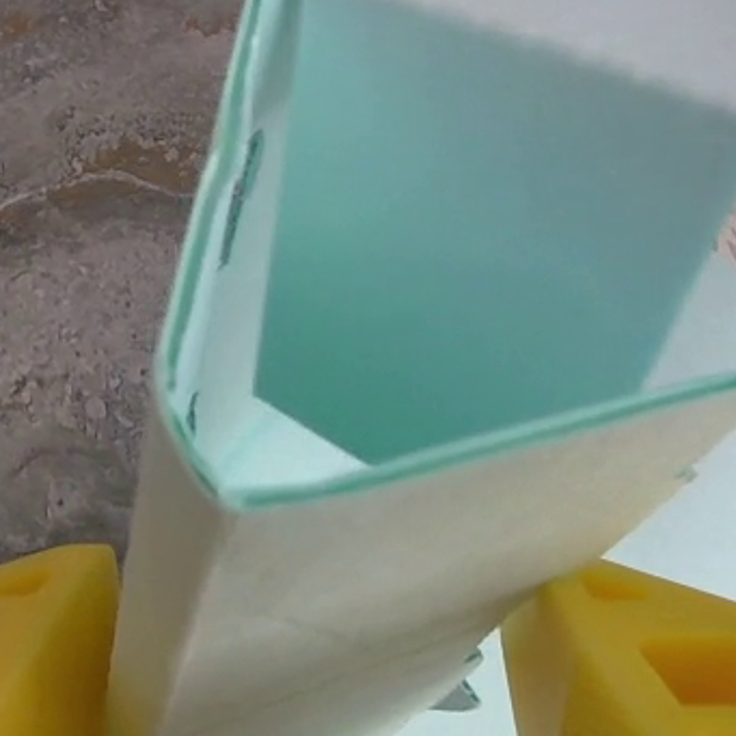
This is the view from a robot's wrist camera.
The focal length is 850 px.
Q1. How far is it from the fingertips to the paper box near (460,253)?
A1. approx 4.4 centimetres

